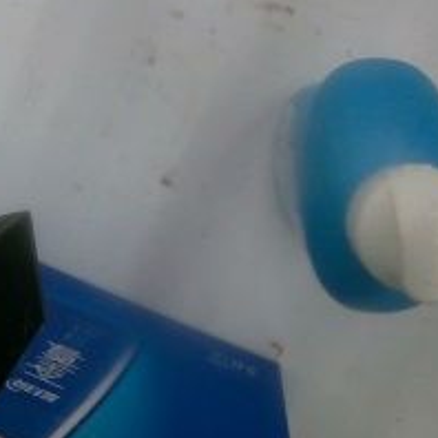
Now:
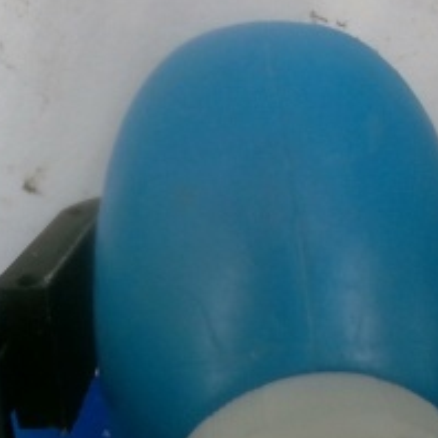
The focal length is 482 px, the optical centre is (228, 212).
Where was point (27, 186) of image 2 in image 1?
[163, 181]
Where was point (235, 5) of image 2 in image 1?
[316, 65]
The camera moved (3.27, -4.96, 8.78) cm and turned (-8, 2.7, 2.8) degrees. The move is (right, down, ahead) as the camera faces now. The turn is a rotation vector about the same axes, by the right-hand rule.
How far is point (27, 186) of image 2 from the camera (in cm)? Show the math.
In image 1: (163, 181)
Lens distortion: small
With the camera's turn undone = (163, 181) rotated by (8, -2.7, -2.8) degrees = (135, 116)
Disparity in x = 135 - 27 = 108 px
Pixels from centre = 135 - 228 = -93 px
Depth = (focal length * move right - pixels from centre * move ahead) / disparity = (482 * 3.27 - (-93) * 8.78) / 108 = (1576.14 - (-816.54)) / 108 = 2392.68 / 108 = 22.2 cm
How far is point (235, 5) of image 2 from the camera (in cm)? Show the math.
In image 1: (316, 65)
Lens distortion: small
With the camera's turn undone = (316, 65) rotated by (8, -2.7, -2.8) degrees = (288, -15)
Disparity in x = 288 - 235 = 53 px
Pixels from centre = 288 - 228 = 60 px
Depth = (focal length * move right - pixels from centre * move ahead) / disparity = (482 * 3.27 - 60 * 8.78) / 53 = (1576.14 - 526.8) / 53 = 1049.34 / 53 = 19.8 cm
